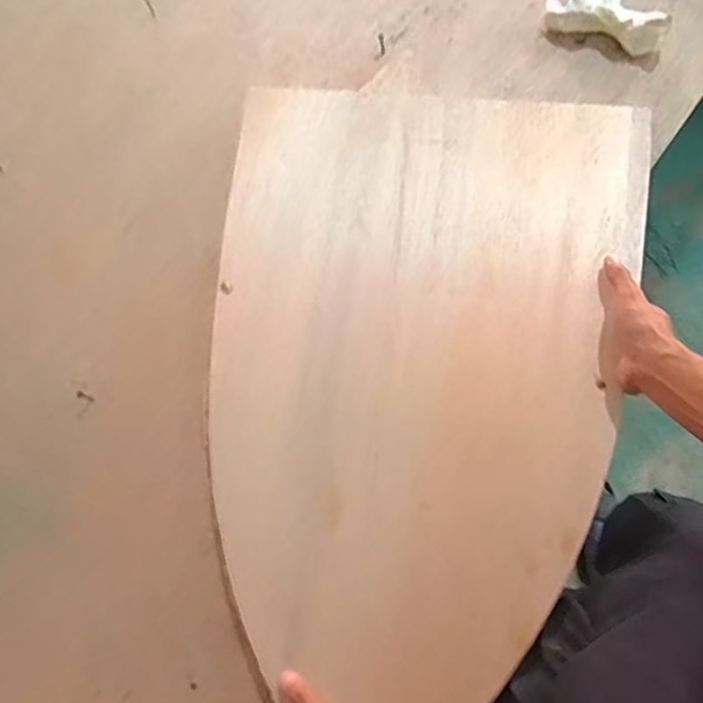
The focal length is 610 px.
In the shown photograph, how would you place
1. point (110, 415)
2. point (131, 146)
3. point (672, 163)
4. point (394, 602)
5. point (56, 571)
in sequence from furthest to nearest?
point (672, 163), point (131, 146), point (110, 415), point (56, 571), point (394, 602)

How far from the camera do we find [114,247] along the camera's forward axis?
78.1 centimetres

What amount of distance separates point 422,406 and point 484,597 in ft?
0.671

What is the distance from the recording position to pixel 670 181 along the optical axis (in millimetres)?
1626

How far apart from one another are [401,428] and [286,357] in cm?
14.3

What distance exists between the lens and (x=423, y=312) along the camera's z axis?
663 mm

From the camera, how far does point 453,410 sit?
630 mm

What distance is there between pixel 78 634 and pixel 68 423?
0.742 feet

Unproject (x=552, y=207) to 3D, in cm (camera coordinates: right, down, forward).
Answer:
(22.6, -15.6, 67.6)

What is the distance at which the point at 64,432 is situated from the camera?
70.4cm

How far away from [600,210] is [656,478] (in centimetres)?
90.4

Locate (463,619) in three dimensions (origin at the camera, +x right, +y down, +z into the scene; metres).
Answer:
(0.110, 0.262, 0.552)

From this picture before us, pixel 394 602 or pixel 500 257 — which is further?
pixel 500 257

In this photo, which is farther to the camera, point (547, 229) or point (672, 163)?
point (672, 163)

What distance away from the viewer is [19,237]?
2.520ft

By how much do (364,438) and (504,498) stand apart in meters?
0.159

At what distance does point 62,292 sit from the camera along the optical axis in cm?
75.5

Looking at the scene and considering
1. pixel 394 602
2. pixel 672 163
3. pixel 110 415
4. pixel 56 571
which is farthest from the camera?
pixel 672 163

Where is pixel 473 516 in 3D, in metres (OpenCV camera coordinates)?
(0.127, 0.171, 0.596)

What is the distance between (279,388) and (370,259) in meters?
0.176

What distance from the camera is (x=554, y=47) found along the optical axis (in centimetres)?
78.8

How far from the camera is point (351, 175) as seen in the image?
72.6 centimetres

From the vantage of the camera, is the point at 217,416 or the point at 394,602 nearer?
the point at 394,602
